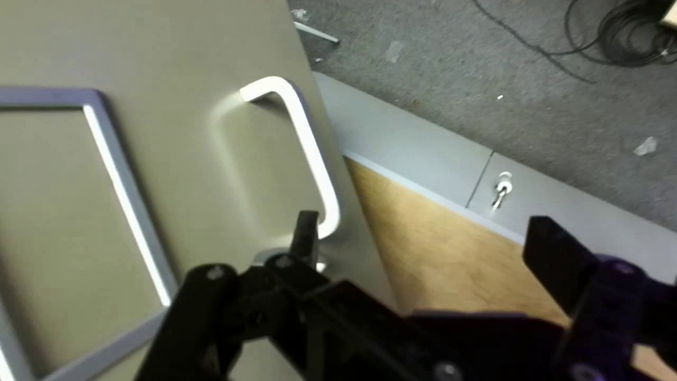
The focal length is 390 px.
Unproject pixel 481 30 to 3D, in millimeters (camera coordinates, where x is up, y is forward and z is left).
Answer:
(478, 1169, -421)

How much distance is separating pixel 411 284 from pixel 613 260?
337 millimetres

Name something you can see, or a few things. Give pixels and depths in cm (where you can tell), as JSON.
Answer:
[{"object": "wooden counter", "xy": [444, 233], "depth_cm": 41.9}, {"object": "silver handle", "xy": [312, 153]}]

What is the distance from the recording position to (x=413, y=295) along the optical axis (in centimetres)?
44.7

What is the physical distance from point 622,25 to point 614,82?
0.146 m

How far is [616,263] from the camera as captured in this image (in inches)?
4.61

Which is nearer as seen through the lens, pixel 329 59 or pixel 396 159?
pixel 396 159

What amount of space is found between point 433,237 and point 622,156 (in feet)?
3.192

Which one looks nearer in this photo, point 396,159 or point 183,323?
point 183,323

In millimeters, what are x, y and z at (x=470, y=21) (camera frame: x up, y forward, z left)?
(509, 1175, -392)

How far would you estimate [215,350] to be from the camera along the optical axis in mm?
85

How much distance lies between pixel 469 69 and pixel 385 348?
125.4 centimetres

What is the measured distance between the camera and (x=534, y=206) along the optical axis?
633mm

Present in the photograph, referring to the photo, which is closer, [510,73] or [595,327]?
[595,327]

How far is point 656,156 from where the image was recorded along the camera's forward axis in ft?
3.493

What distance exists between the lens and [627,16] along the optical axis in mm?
1027

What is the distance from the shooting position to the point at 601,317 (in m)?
0.086

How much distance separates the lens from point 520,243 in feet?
1.286
